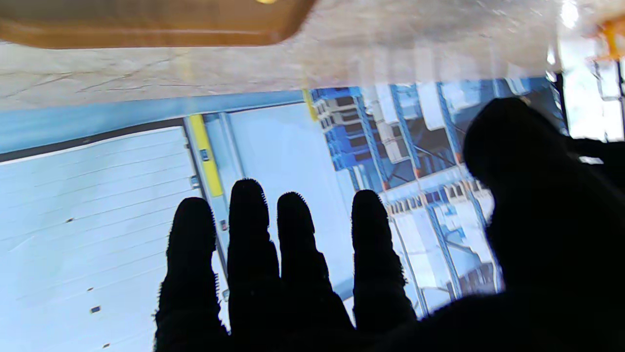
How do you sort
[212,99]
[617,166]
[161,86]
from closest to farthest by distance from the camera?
[617,166] → [161,86] → [212,99]

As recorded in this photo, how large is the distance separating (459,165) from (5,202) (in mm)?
839

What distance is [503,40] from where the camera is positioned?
0.408 m

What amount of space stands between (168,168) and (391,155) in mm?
435

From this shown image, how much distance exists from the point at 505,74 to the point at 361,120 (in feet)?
1.468

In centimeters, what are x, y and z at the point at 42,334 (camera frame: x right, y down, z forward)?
(-36.4, 21.5, 35.1)

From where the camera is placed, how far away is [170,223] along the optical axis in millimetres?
417

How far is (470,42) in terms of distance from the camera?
39.1cm

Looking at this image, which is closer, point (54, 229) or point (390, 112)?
point (54, 229)

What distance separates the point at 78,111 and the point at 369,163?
1.623 ft

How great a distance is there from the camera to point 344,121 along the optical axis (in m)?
0.552

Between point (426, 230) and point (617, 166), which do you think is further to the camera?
point (426, 230)

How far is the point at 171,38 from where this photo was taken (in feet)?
0.725

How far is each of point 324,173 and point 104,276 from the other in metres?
0.383

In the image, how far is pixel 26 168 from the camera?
0.362m

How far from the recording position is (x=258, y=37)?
0.242m

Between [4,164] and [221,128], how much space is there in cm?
29.1

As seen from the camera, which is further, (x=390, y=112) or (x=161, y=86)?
(x=390, y=112)

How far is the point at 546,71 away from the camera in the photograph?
74.2 centimetres

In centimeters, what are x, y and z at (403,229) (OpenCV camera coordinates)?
(19.6, 11.6, 57.1)

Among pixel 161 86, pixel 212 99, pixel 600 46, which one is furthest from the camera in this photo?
pixel 600 46

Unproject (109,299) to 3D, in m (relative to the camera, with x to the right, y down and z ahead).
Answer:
(-0.293, 0.178, 0.380)

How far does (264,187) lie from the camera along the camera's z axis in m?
0.477
